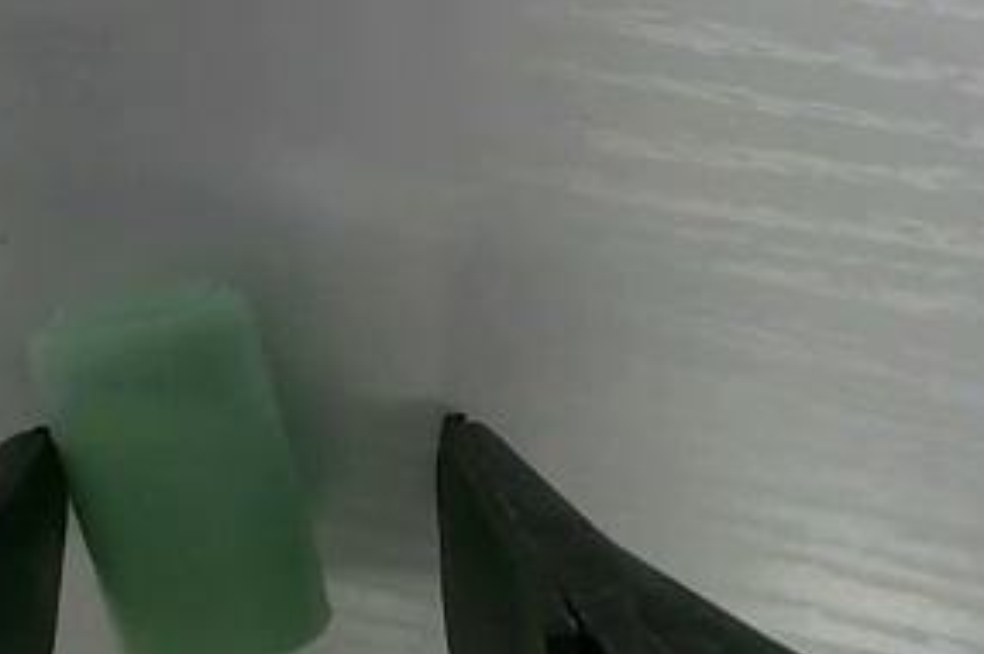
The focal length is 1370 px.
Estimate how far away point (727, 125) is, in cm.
13.9
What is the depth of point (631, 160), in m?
0.141
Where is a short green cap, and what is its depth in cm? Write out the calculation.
Position in the image: (180, 473)
Endpoints: (78, 512), (294, 442)
Apparent size = √((294 − 78)² + (512 − 442)²) = 227 px
Actual size ≈ 2.5 cm
Depth = focal length × actual size / apparent size = 1370 × 2.5 / 227 = 15.1 cm
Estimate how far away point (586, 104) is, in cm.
14.0
